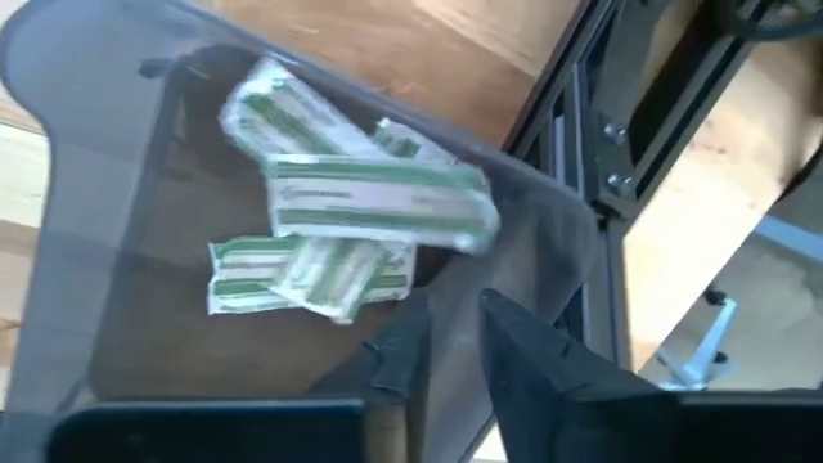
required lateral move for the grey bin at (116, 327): left
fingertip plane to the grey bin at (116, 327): 6.0 centimeters
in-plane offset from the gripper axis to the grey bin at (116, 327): left 14.4 centimeters / down 4.8 centimeters
